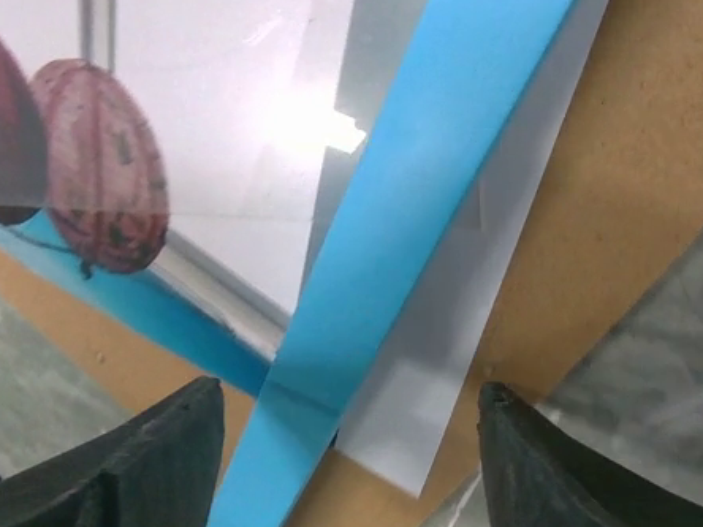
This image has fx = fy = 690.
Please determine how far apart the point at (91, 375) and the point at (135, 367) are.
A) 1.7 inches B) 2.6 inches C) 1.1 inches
C

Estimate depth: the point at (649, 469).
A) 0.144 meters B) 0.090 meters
A

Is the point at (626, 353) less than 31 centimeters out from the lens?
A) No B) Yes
B

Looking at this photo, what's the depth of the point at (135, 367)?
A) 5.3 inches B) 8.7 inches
B

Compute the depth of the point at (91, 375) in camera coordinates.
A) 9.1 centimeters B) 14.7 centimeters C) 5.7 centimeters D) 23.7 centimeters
D

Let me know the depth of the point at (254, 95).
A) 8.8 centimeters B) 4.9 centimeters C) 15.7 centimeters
C

